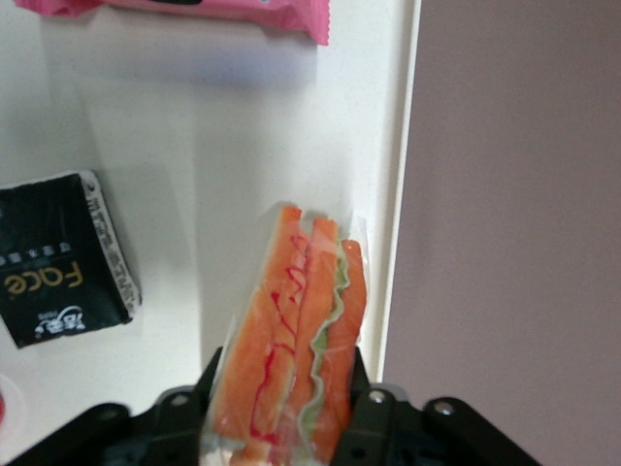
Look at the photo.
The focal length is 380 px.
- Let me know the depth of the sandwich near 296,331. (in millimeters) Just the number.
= 135
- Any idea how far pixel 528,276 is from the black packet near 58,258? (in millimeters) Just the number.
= 257
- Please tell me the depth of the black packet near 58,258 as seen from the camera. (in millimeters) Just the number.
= 161
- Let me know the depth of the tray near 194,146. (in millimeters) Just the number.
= 185
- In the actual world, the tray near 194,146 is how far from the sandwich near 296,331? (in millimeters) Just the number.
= 108
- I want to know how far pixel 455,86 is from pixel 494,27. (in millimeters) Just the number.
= 36
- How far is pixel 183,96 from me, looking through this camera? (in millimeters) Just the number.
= 179
